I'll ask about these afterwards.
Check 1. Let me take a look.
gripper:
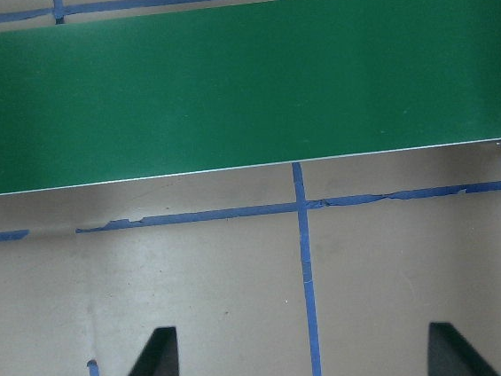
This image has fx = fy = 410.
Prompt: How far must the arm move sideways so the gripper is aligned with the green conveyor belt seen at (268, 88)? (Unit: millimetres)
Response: Close to 14 mm to the left.

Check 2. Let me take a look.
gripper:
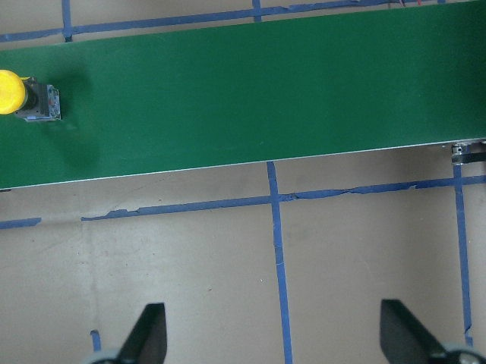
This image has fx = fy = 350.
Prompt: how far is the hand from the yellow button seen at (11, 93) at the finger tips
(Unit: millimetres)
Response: The fingertips are 295 mm from the yellow button seen at (11, 93).

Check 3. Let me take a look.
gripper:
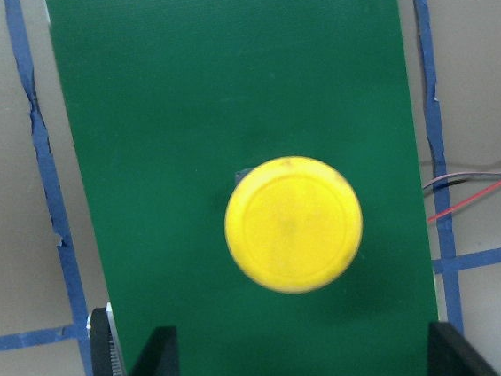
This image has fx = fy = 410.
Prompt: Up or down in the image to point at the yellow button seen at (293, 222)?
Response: Camera frame says up.

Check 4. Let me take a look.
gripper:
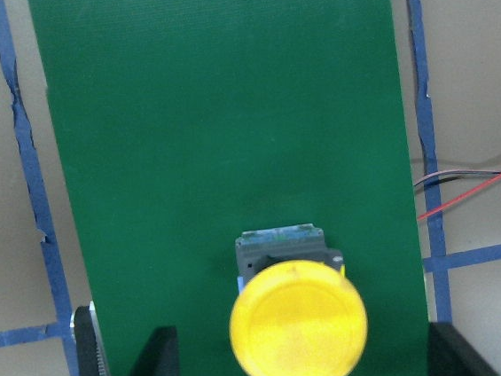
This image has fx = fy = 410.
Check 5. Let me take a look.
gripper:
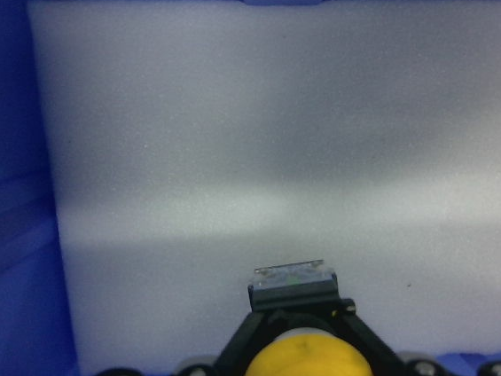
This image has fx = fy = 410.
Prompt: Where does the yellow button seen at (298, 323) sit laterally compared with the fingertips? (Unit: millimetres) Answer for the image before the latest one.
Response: That's 2 mm to the left.

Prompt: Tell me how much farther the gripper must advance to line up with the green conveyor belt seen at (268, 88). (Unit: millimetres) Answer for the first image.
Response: I'd say 238 mm.

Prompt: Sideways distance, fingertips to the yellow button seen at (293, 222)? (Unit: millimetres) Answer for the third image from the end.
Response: 3 mm to the left, roughly.

